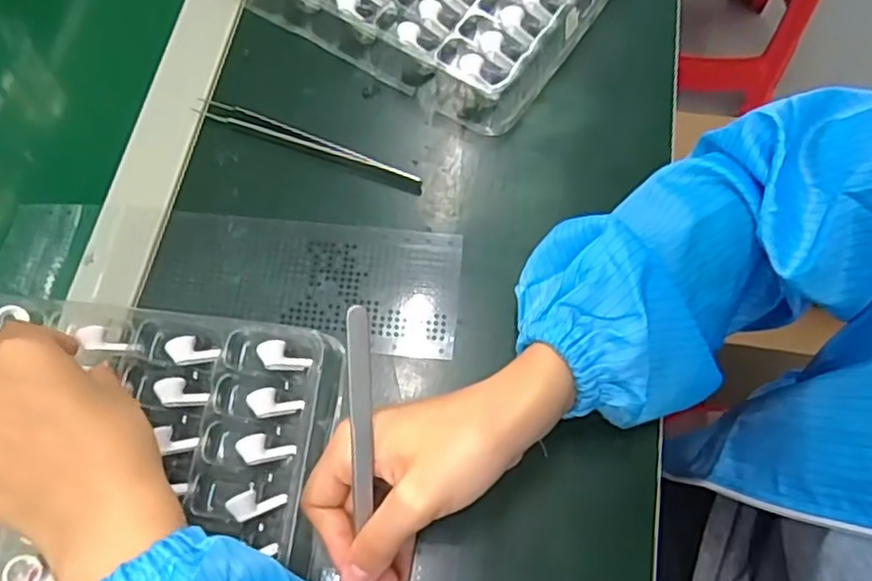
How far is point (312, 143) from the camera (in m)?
0.42
